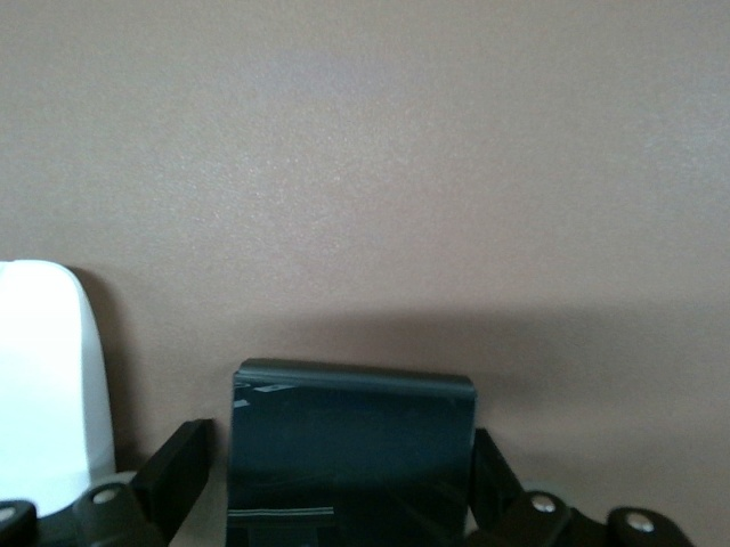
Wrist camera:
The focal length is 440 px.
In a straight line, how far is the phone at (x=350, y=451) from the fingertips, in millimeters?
Approx. 36 mm.
